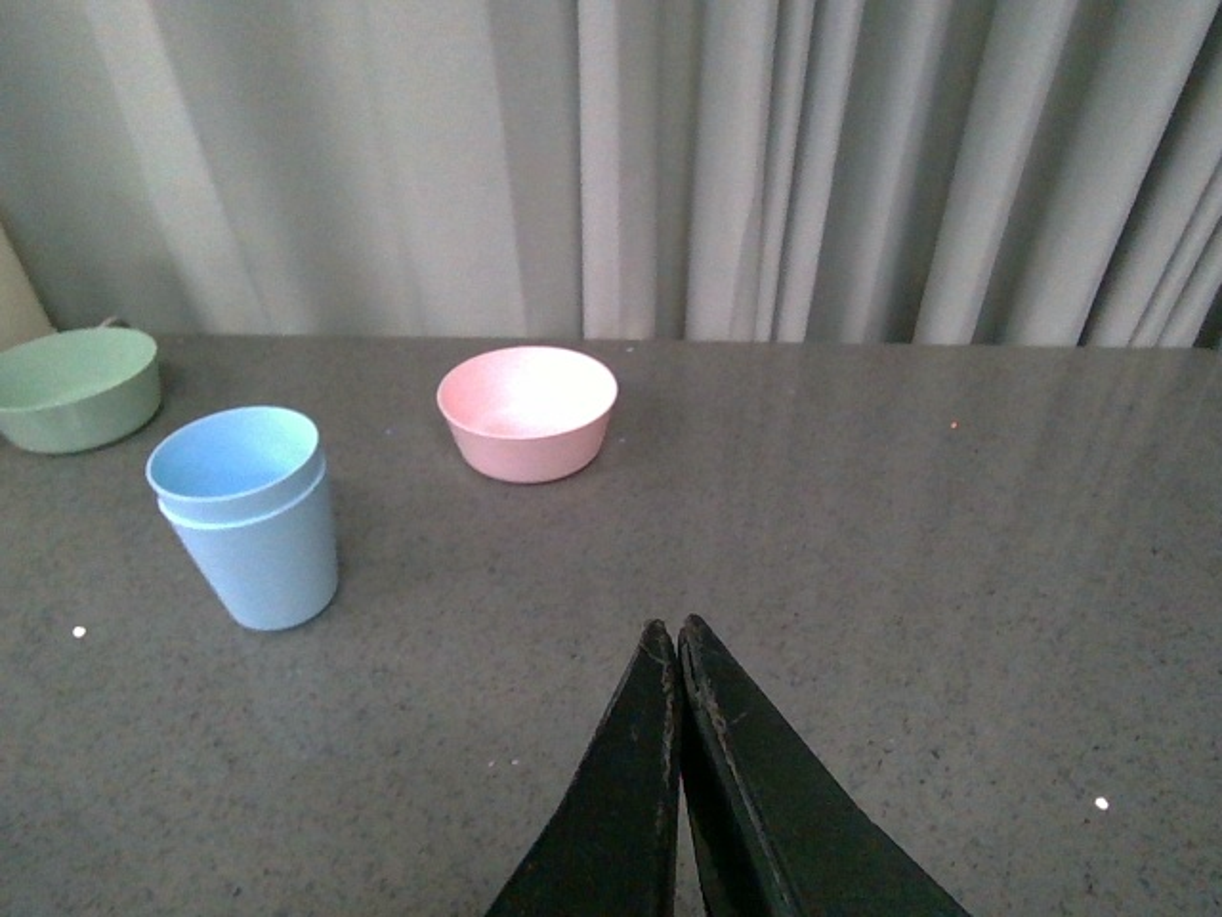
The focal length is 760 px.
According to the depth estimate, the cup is 356 mm from the camera.
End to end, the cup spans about 116 mm.
